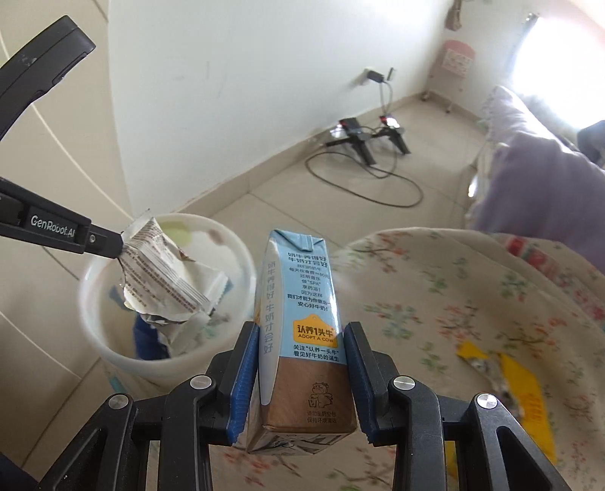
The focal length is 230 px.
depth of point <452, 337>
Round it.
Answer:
19cm.
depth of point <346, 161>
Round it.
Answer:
95cm.
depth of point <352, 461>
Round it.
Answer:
12cm.
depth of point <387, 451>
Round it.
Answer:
13cm.
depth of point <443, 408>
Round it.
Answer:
6cm.
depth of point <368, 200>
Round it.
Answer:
81cm.
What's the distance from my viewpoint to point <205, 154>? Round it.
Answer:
53cm.
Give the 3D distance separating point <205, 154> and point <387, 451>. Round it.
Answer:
61cm.
